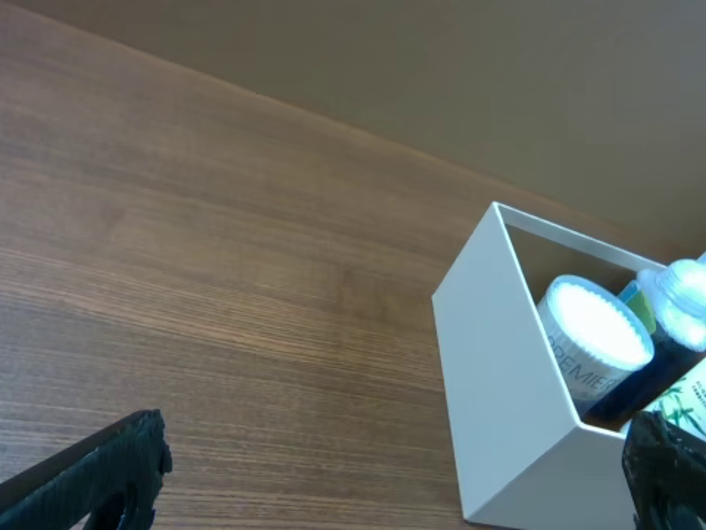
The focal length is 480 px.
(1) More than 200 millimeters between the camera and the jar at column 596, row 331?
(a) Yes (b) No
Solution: a
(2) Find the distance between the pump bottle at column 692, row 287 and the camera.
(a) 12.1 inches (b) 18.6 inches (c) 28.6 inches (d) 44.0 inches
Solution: a
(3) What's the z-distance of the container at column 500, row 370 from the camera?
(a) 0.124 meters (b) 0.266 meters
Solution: b
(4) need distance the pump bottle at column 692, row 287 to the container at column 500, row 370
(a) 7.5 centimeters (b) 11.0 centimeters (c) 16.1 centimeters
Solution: c
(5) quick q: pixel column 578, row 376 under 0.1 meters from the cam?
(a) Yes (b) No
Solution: b
